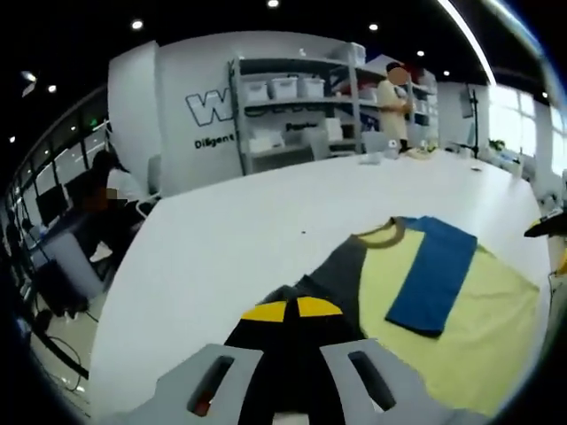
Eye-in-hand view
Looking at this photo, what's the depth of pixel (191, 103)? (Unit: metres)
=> The estimated depth of pixel (191, 103) from the camera is 1.90m.
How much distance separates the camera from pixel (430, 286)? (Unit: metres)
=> Seen from the camera, pixel (430, 286) lies at a depth of 0.21m.
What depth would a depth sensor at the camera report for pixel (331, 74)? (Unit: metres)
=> Along the camera's viewing axis, pixel (331, 74) is 2.44m out.
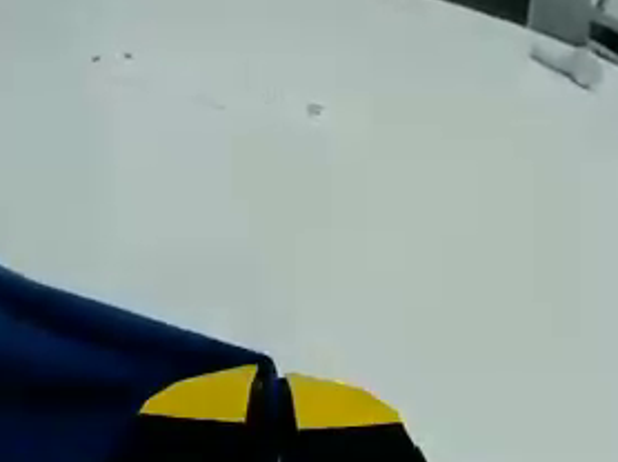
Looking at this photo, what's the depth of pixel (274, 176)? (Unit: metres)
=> The estimated depth of pixel (274, 176) from the camera is 0.34m.
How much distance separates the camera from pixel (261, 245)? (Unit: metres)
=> Seen from the camera, pixel (261, 245) lies at a depth of 0.29m.
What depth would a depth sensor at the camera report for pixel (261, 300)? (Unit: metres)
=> Along the camera's viewing axis, pixel (261, 300) is 0.26m out.
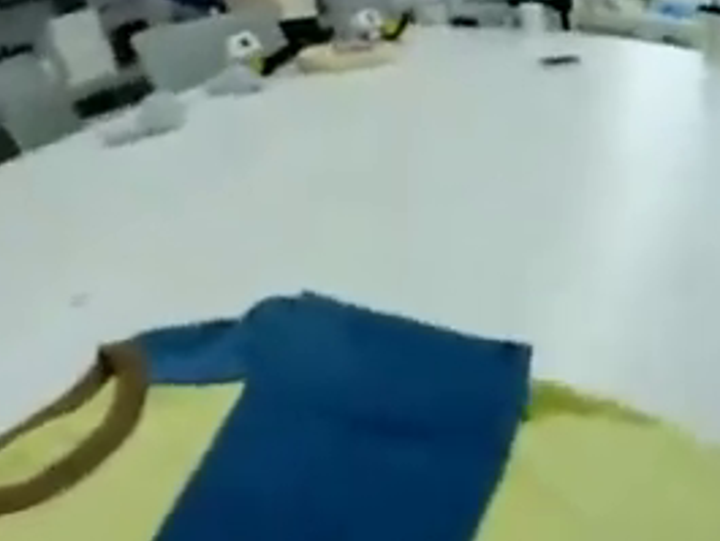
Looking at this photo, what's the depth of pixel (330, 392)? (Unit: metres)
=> The estimated depth of pixel (330, 392) from the camera is 0.27m.
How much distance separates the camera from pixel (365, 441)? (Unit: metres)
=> Seen from the camera, pixel (365, 441) lies at a depth of 0.24m.
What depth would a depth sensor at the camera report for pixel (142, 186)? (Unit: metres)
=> Along the camera's viewing axis, pixel (142, 186) is 0.59m out.
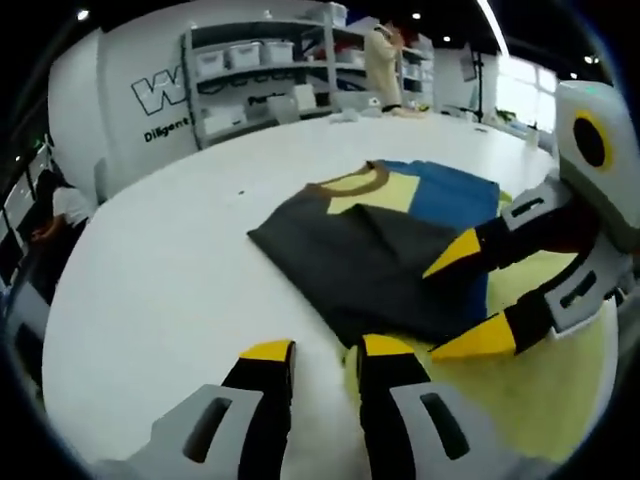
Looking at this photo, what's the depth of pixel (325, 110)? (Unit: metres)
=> The estimated depth of pixel (325, 110) from the camera is 2.07m.
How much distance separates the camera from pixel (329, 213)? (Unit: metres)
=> Seen from the camera, pixel (329, 213) lies at a depth of 0.23m.
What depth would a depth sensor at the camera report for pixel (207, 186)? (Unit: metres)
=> Along the camera's viewing axis, pixel (207, 186) is 0.35m out.
